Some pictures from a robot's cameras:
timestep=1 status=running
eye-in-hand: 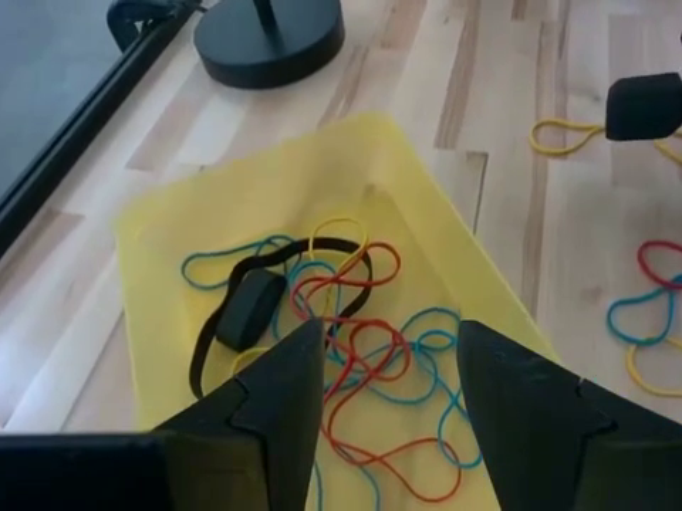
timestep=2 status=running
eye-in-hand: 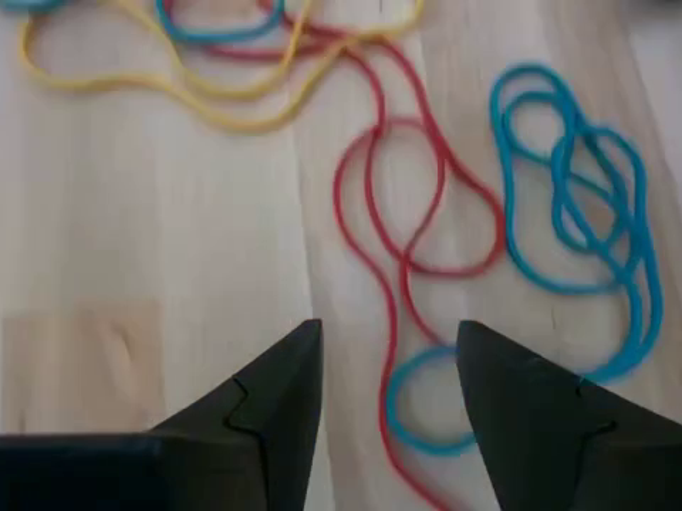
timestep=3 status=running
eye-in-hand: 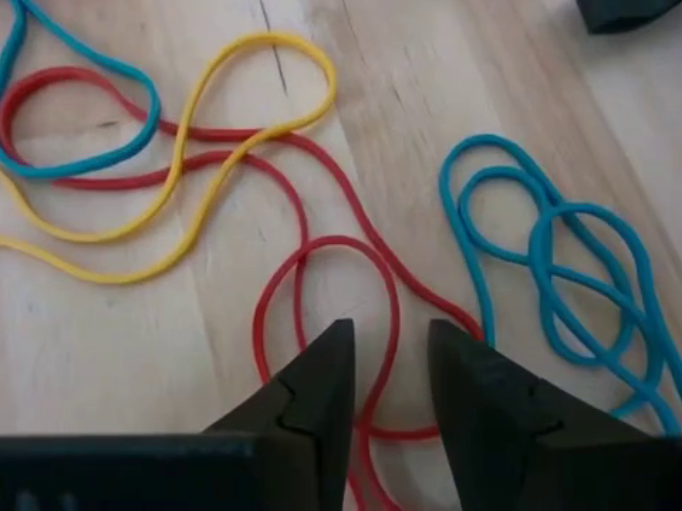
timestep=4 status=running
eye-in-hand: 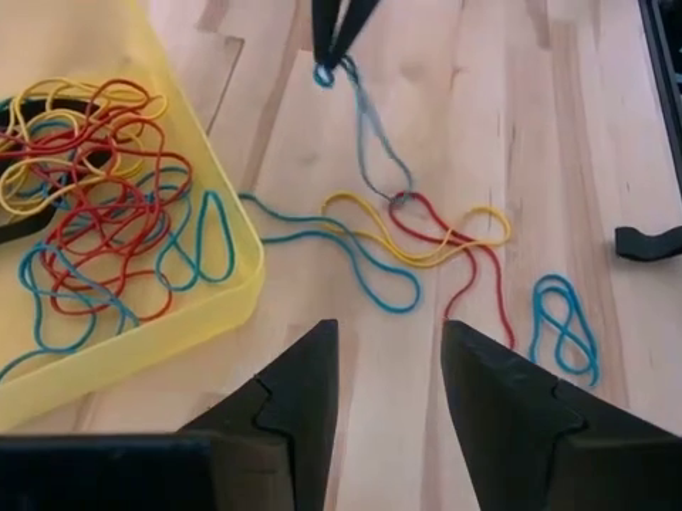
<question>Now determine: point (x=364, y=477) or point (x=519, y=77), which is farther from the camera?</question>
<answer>Point (x=519, y=77).</answer>
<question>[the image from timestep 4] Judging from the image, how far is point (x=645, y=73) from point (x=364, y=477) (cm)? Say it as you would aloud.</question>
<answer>Forty-two centimetres.</answer>
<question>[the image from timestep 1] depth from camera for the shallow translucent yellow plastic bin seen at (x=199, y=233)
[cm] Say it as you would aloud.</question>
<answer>Thirty-three centimetres.</answer>
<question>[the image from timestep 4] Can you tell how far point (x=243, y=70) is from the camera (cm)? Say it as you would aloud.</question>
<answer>Thirty-seven centimetres.</answer>
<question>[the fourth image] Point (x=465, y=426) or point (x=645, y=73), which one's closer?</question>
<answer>Point (x=465, y=426).</answer>
